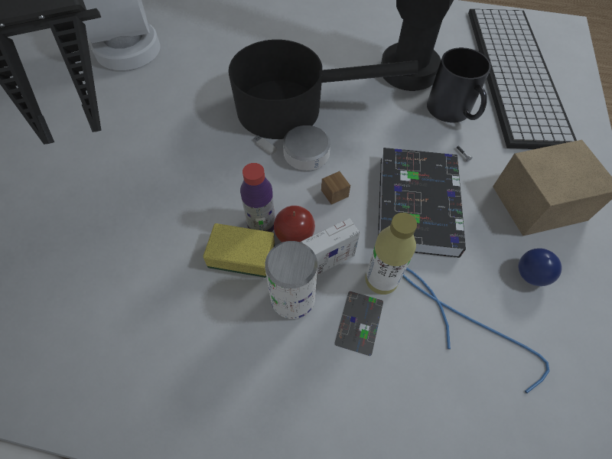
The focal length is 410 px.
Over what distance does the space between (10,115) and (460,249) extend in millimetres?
875

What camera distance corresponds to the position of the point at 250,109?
2.412 feet

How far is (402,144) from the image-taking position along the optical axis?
781 millimetres

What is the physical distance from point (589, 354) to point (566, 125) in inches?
17.21

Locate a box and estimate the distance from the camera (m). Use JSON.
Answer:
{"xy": [333, 245], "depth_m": 0.581}

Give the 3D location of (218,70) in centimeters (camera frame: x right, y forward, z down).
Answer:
(-18.8, 88.5, -34.0)

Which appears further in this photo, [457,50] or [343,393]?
[457,50]

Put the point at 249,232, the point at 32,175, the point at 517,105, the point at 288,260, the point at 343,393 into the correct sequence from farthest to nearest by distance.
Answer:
the point at 517,105 > the point at 32,175 > the point at 249,232 > the point at 343,393 > the point at 288,260

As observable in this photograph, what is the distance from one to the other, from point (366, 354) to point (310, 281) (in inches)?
5.90

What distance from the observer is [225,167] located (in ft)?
2.454

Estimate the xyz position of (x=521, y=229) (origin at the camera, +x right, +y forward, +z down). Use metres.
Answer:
(0.354, 0.678, -0.001)

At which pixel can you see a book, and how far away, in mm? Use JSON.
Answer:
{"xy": [424, 198], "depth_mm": 680}

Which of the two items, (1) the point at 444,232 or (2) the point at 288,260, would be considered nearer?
(2) the point at 288,260

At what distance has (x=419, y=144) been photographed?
780 mm

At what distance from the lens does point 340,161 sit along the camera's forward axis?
75.7 centimetres

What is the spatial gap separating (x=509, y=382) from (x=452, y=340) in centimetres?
8.8

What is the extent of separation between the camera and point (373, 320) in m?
0.601

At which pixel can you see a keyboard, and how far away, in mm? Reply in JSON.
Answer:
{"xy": [519, 81], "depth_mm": 850}

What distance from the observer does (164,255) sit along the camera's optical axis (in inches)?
25.75

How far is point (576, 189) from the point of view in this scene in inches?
24.36
